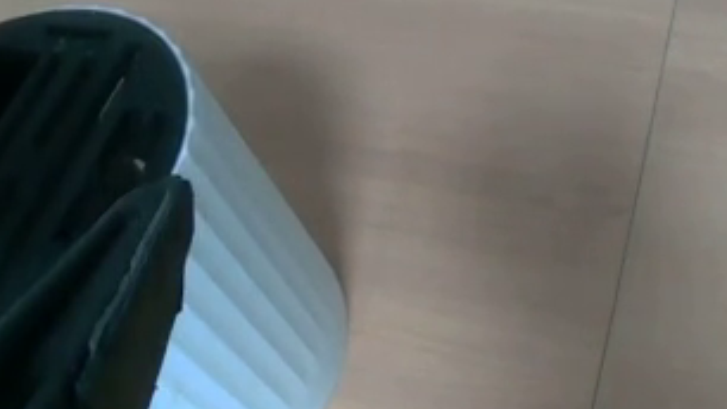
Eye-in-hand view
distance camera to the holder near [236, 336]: 12.4 inches
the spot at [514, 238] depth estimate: 17.1 inches
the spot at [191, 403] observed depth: 12.3 inches
